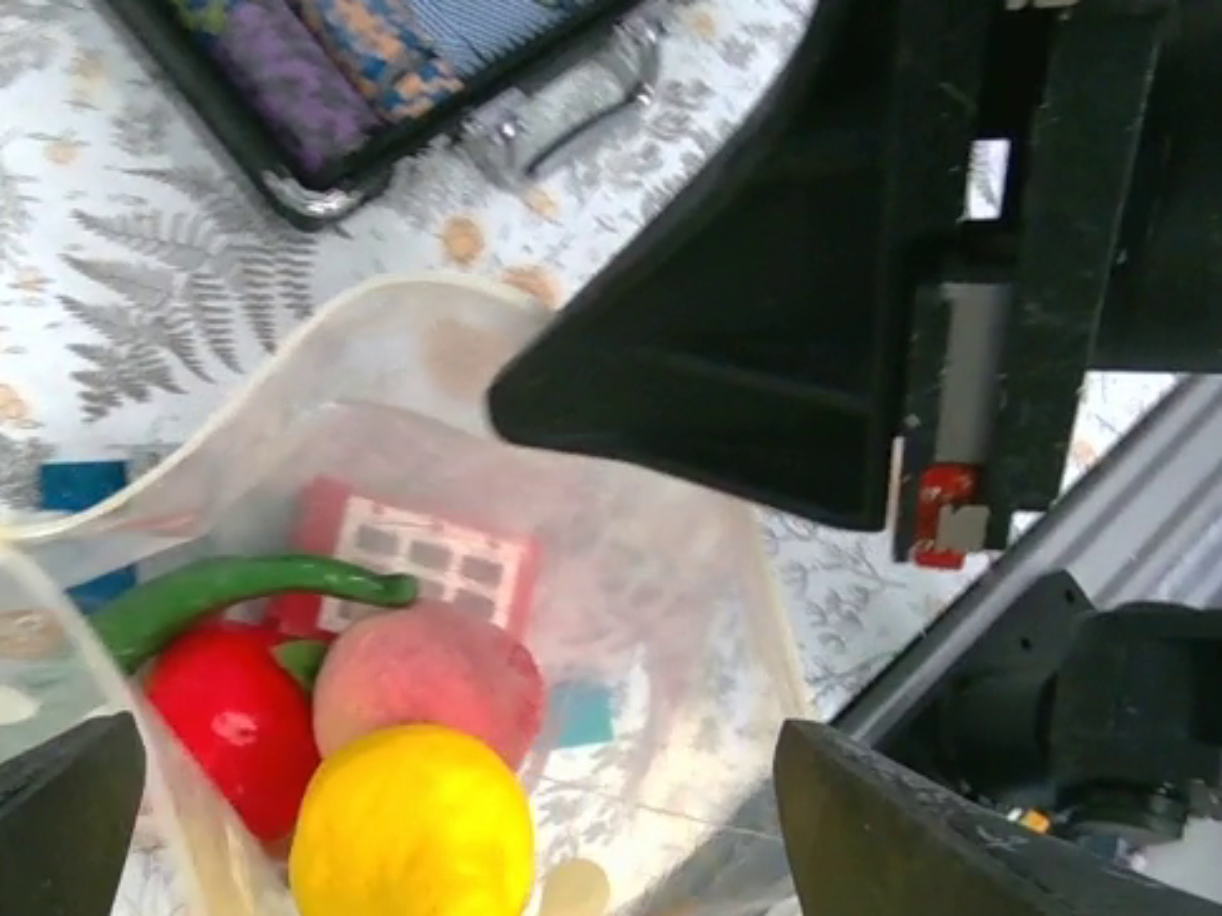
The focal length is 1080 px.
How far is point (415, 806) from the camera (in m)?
0.277
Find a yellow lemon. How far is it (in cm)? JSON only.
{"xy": [415, 859], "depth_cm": 26.6}
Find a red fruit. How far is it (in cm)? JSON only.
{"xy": [237, 718], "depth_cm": 34.3}
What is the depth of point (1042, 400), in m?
0.145
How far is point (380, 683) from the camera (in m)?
0.331
